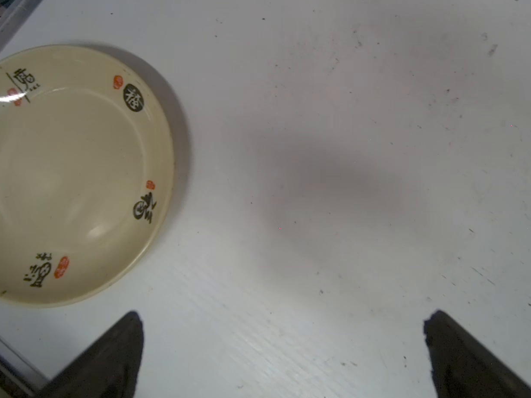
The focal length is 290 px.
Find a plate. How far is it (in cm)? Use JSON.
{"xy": [53, 163], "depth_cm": 19.7}
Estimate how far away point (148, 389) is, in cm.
18.2
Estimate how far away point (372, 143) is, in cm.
19.9
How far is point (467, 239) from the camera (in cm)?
19.3
